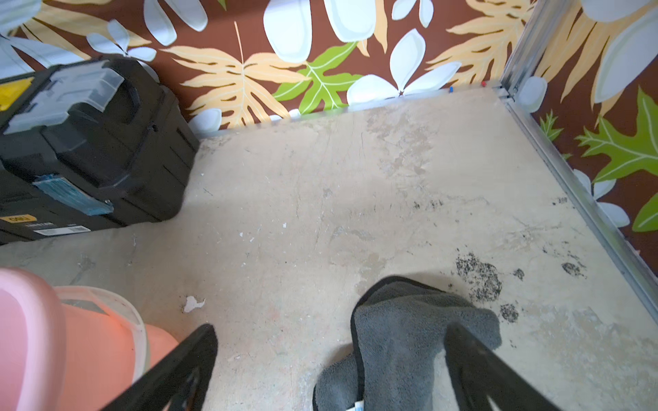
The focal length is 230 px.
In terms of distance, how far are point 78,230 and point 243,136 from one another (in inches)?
12.81

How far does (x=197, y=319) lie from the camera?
0.32 meters

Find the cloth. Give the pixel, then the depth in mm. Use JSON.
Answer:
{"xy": [409, 320], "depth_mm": 218}

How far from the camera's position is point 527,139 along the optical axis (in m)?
0.38

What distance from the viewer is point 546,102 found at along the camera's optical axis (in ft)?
1.41

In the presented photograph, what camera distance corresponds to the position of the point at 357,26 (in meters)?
0.39

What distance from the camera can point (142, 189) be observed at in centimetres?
33.6

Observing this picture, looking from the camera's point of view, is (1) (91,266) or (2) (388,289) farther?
(1) (91,266)

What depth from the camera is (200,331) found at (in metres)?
0.09

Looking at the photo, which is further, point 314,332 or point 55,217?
point 55,217

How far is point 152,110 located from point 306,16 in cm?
28.5

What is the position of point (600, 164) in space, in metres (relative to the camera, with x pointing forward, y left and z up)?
(0.349, -0.415, 0.057)

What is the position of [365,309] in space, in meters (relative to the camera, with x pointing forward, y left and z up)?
(0.258, -0.043, -0.109)

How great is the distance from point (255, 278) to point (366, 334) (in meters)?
0.17

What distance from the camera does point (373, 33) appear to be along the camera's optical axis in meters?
0.40

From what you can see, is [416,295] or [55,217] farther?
[55,217]

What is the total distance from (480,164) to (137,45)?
0.60 metres

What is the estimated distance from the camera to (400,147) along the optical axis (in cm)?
41.0
